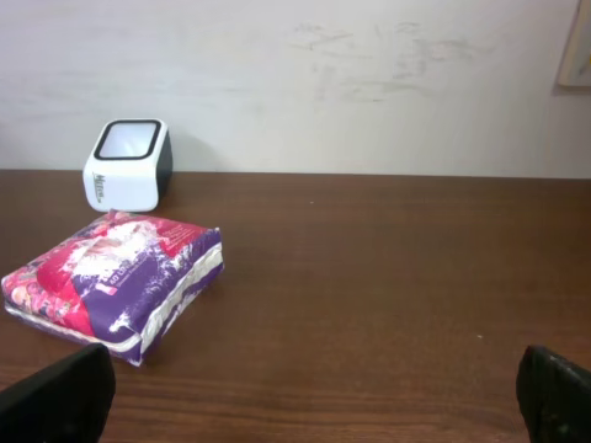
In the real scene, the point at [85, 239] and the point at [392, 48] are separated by 430 mm, point to point.
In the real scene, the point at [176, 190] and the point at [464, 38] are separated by 441 mm, point to point.
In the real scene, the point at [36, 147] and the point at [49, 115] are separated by 64 mm, point to point.
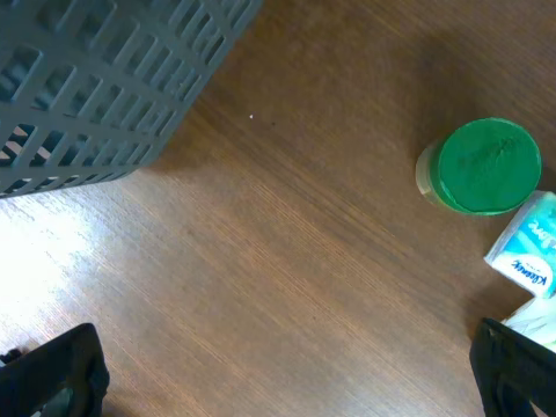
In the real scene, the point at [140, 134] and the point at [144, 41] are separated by 90 mm, point to point.
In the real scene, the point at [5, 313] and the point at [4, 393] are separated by 441 mm, point to point.
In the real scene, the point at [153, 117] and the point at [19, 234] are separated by 238 mm, point to point.
